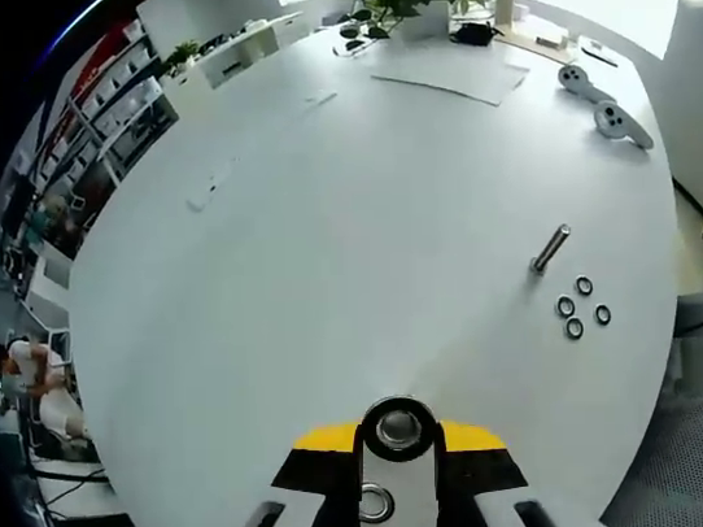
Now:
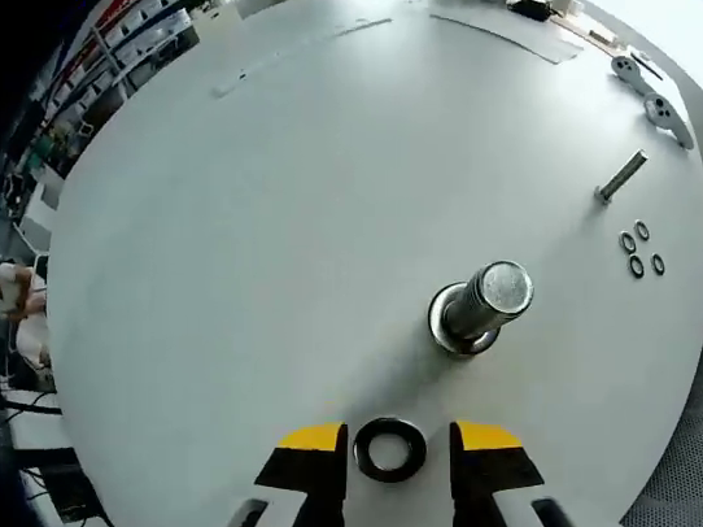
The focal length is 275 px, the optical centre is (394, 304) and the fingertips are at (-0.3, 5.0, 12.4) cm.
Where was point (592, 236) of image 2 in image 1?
[527, 309]
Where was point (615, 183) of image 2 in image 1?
[545, 256]
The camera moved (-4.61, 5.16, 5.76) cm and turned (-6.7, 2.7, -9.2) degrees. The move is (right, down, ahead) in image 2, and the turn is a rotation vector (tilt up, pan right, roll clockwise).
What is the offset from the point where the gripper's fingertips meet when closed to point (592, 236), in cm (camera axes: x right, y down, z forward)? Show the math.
Match in image 1: (527, 309)
Lens distortion: too large to triangulate
Estimated depth: about 15.6 cm
Right of the camera: about 14.2 cm
Down from the camera: about -4.8 cm
From the fingertips = (right, down, depth) - fingertips = (14.2, -4.8, 15.6) - (-0.3, 5.0, 12.4) = (14.5, -9.8, 3.2) cm
Would the fingertips close on that exact spot? no
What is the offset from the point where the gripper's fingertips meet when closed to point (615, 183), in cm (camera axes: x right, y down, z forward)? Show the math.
Match in image 1: (545, 256)
Lens distortion: too large to triangulate
Estimated depth: about 14.2 cm
Right of the camera: about 16.7 cm
Down from the camera: about -9.1 cm
From the fingertips = (right, down, depth) - fingertips = (16.7, -9.1, 14.2) - (-0.3, 5.0, 12.4) = (17.0, -14.1, 1.8) cm
Would the fingertips close on that exact spot? no
